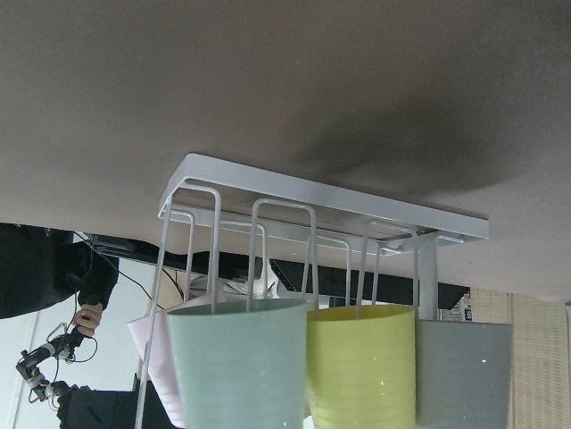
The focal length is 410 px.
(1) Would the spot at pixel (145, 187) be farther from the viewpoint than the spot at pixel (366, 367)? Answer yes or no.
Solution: Yes.
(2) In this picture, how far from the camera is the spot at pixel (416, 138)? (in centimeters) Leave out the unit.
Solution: 16.9
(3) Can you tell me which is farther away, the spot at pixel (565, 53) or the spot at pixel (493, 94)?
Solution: spot at pixel (493, 94)
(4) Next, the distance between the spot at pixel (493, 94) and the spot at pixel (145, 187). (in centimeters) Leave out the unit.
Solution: 22.5
